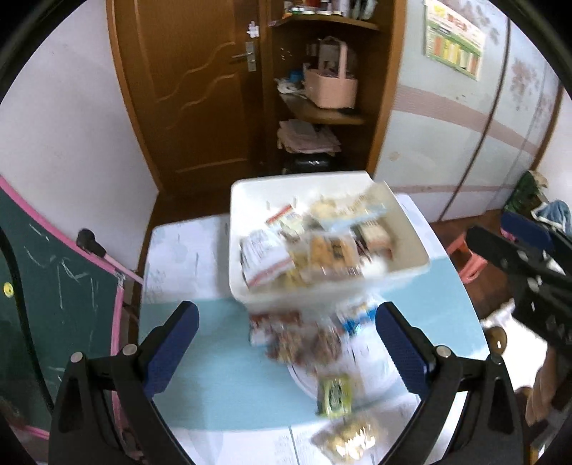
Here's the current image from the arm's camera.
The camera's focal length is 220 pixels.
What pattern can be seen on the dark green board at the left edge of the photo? Light, scribbly line drawings
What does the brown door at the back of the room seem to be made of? The door seems to be made of wood.
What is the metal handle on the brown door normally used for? It is normally used for opening and closing the door.
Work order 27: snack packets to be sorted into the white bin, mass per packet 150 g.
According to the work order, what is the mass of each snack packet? Each snack packet has a mass of 150 g.
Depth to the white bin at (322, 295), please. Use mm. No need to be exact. About 306 millimeters.
